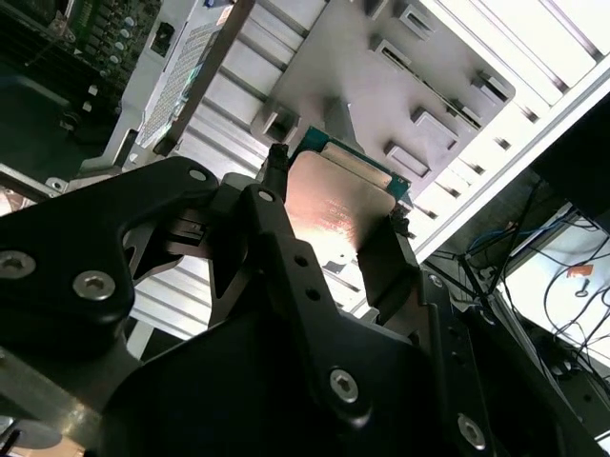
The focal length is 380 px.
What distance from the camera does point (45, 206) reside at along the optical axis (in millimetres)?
73

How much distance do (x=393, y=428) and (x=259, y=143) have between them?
41.1 centimetres

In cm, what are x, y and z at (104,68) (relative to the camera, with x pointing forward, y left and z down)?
(38.1, 20.3, -16.2)

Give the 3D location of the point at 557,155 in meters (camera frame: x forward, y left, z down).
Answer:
(1.259, -0.854, -0.240)

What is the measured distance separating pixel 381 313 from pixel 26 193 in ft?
0.980

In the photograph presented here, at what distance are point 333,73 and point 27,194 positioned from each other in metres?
0.301

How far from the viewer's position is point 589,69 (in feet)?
1.294

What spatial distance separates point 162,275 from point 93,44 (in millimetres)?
323

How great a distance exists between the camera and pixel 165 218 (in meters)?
0.095

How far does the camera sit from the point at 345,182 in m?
0.137

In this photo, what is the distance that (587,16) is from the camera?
36.7 centimetres

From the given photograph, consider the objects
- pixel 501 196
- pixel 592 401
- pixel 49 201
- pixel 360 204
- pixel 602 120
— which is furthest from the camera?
pixel 592 401

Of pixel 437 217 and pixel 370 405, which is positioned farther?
pixel 437 217

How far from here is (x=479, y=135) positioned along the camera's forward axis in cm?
43.6

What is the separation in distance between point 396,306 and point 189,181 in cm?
7.5

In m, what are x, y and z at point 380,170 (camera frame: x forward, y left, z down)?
(0.138, -0.028, -0.020)

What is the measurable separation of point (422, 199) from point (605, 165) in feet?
3.139

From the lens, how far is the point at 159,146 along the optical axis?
40.5cm

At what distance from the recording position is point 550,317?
159.4cm

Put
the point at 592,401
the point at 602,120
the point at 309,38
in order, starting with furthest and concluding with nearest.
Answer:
the point at 592,401 → the point at 602,120 → the point at 309,38

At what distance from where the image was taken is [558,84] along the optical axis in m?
0.404

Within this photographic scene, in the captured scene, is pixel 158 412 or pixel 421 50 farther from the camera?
pixel 421 50
